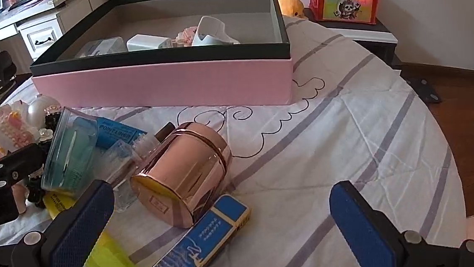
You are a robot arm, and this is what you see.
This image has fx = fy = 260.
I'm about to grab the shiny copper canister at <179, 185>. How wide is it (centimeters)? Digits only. 6.5
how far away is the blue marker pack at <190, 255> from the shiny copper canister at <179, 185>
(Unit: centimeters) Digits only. 4.0
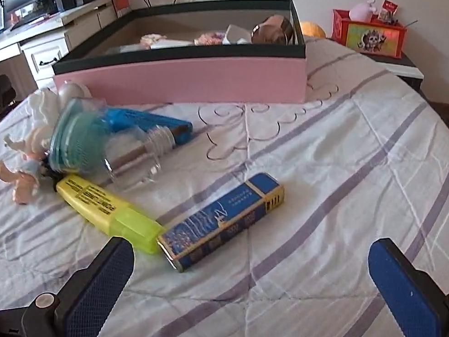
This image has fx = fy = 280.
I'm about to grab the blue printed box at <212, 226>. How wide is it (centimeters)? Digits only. 2.3
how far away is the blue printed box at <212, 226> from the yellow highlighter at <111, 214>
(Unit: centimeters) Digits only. 6.5
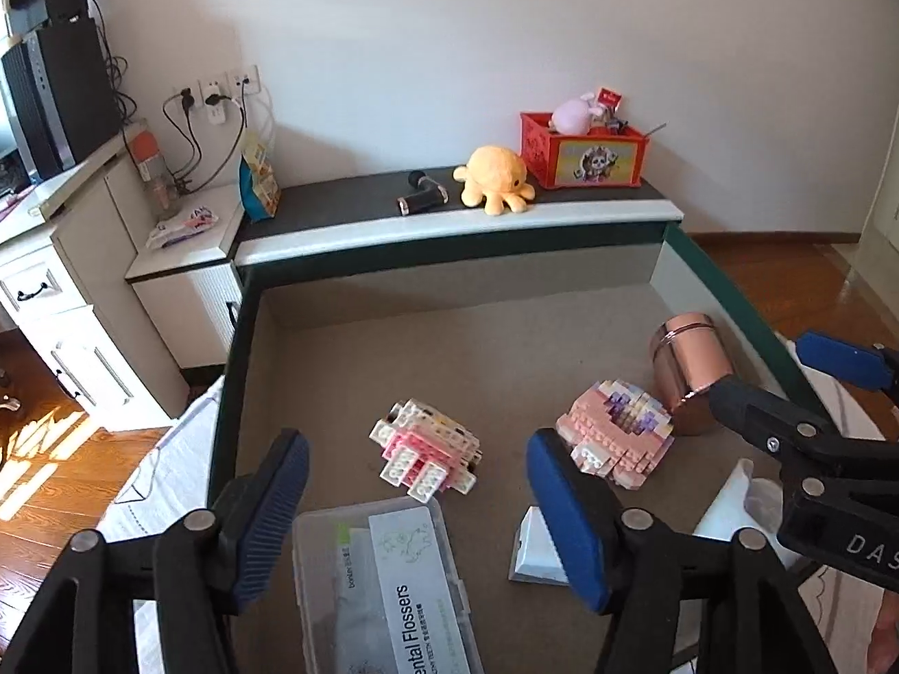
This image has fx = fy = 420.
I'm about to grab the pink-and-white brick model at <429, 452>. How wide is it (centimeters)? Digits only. 5.0
